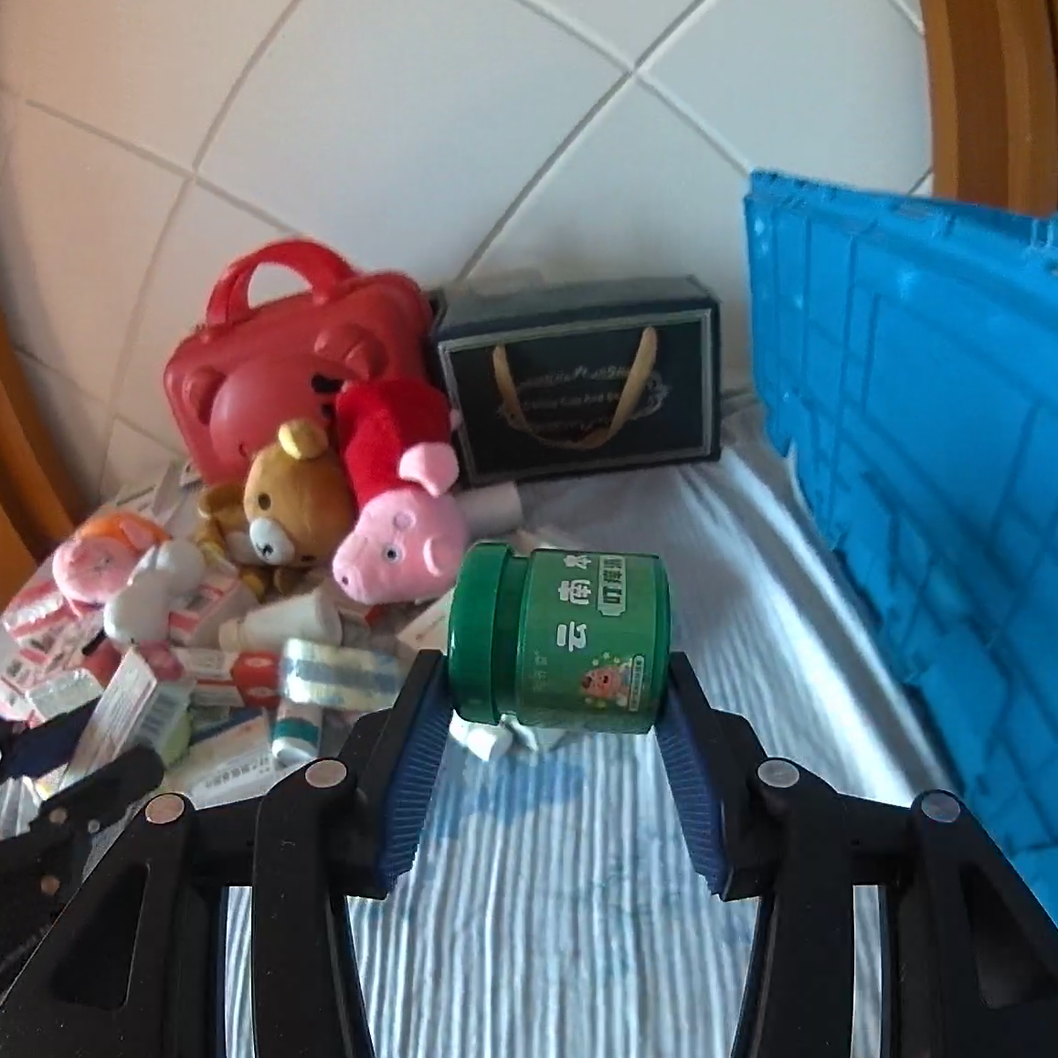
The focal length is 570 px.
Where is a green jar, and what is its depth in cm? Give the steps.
Position in the image: (555, 638)
Edges: (448, 629), (669, 647)
Apparent size = sqrt((669 - 448)^2 + (647 - 629)^2) = 222 px
Physical size: about 4.2 cm
Distance from the camera = focal length * physical size / apparent size = 570 * 4.2 / 222 = 10.8 cm
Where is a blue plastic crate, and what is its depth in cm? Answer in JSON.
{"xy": [998, 349], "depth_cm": 15.9}
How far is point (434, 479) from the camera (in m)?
0.43
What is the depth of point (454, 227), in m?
0.65
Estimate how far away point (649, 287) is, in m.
0.54
